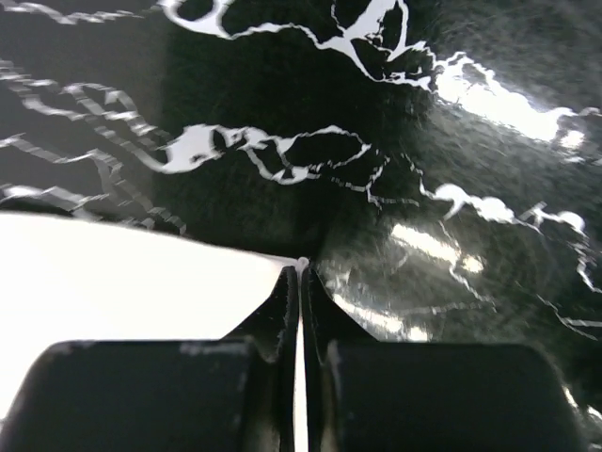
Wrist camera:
**Find the depth of pixel column 550, row 70. In meters, please. Round it.**
Pixel column 550, row 70 sits about 0.11 meters away.

**Estimate how far from the lens pixel column 414, row 374 is. In meters, please. Round it.**
Its depth is about 0.03 meters.

**Quick sanity check: pixel column 215, row 180 more than 0.079 meters out from the camera?**
yes

**What is the distance between the camera and pixel column 51, row 200 in meters? Round it.**
Looks like 0.17 meters.

**What's the range from the camera to pixel column 492, row 272 in meters? Round it.**
It's about 0.14 meters away.

**Compute the depth of pixel column 253, row 296 in camera coordinates. In meters, please. Round it.**
Approximately 0.17 meters.

